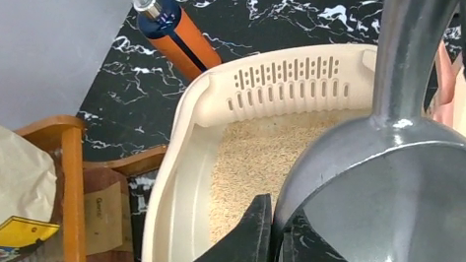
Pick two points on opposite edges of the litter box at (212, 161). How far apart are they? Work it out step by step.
Real span ≈ 27.6 cm
Edge pixels: (145, 225), (336, 44)
Span in the image = √((336 - 145)² + (225 - 44)²) = 263 px
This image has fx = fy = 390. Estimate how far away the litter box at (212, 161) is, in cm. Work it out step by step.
Distance from the camera = focal length × real span / span in the image = 390 × 27.6 / 263 = 40.9 cm
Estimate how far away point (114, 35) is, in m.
0.65
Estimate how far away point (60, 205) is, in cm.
37.5
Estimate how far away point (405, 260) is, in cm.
16.2
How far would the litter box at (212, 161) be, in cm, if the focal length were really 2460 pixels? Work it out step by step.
Distance from the camera = focal length × real span / span in the image = 2460 × 27.6 / 263 = 258.2 cm
